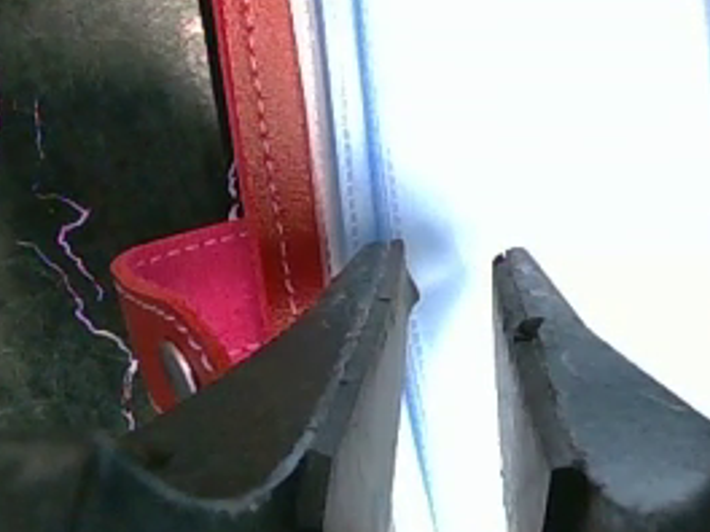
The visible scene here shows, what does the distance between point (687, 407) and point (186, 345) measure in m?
0.075

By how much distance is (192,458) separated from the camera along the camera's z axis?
7.8 centimetres

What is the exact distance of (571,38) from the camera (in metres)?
0.148

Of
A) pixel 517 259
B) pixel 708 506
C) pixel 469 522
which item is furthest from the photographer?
pixel 469 522

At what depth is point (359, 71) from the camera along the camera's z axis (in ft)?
0.469

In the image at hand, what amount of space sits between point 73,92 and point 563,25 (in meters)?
0.068

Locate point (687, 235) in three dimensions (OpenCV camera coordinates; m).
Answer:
(0.053, -0.005, 0.162)

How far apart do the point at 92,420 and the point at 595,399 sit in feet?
0.283

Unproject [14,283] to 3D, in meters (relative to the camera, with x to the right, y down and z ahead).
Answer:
(-0.045, 0.002, 0.146)

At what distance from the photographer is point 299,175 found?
0.147m

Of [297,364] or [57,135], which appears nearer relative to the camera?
[297,364]

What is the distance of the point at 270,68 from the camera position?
0.467 ft

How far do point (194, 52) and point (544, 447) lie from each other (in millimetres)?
82

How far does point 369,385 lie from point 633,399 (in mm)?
27

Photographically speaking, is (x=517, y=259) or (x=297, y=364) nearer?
(x=297, y=364)

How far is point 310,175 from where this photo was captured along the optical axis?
0.148m

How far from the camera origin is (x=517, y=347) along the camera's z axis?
114 millimetres

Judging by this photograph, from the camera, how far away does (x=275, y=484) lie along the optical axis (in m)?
0.067

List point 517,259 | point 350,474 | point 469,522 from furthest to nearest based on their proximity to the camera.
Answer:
point 469,522
point 517,259
point 350,474

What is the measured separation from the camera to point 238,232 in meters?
0.149

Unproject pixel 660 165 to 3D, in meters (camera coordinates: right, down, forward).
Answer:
(0.047, -0.015, 0.158)

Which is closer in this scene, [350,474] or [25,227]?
[350,474]

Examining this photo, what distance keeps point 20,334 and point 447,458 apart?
63 millimetres
